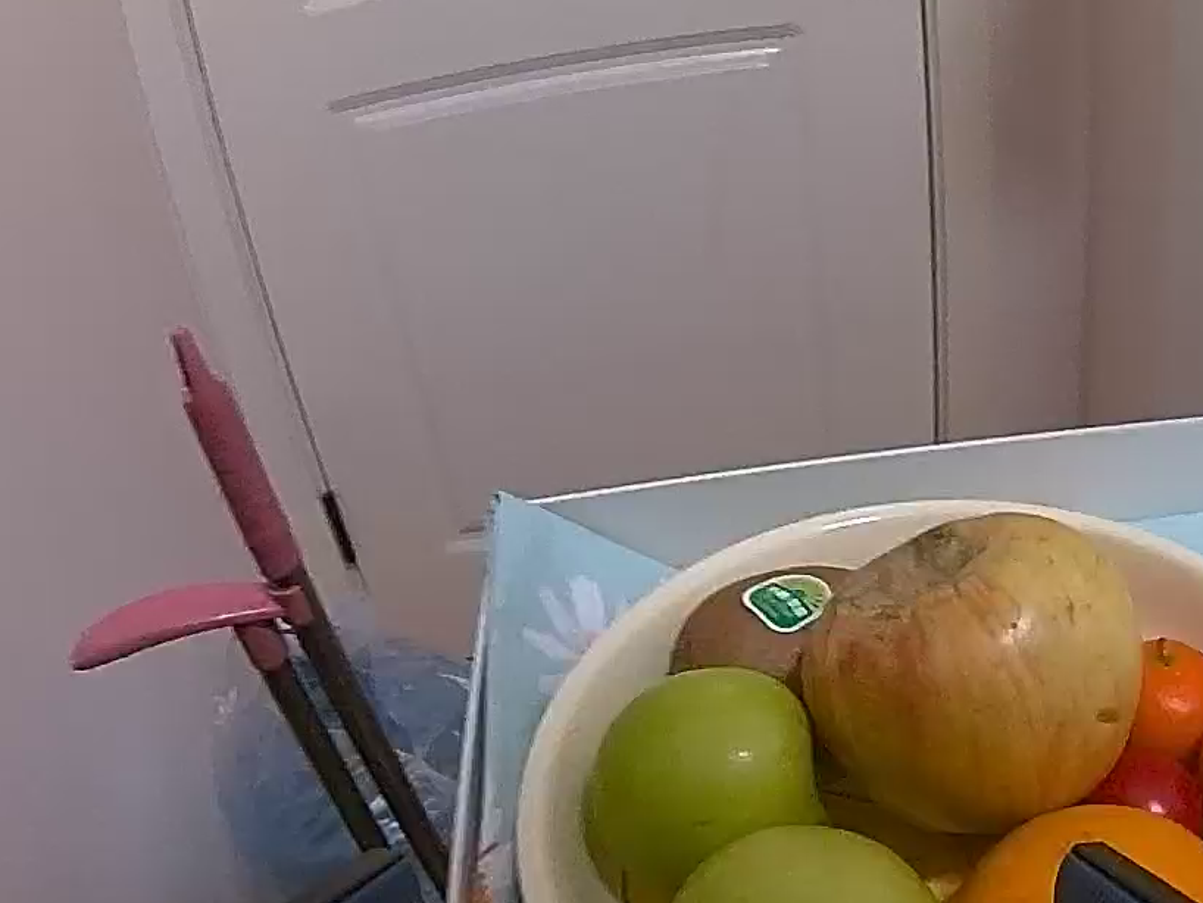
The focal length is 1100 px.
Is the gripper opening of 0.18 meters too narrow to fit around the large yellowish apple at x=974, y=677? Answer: No.
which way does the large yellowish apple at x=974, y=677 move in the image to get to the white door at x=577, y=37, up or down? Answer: up
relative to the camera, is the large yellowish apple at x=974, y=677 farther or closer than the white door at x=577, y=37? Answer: closer
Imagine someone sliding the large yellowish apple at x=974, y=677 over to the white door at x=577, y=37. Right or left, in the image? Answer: left
